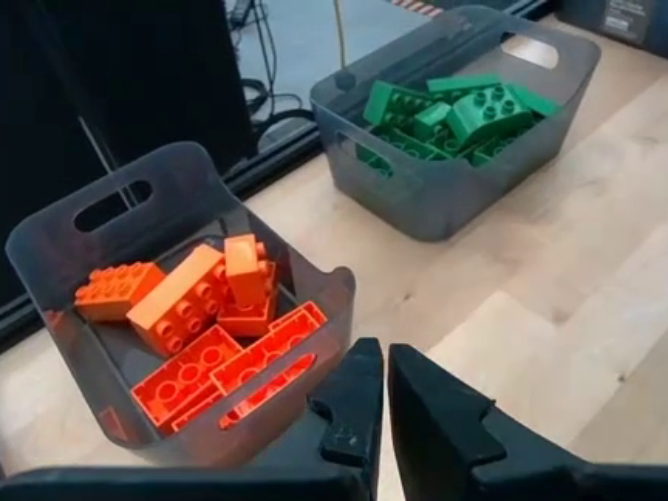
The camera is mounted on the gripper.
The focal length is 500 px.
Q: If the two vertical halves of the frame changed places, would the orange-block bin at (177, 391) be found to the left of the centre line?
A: no
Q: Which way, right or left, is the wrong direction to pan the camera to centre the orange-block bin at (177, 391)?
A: right
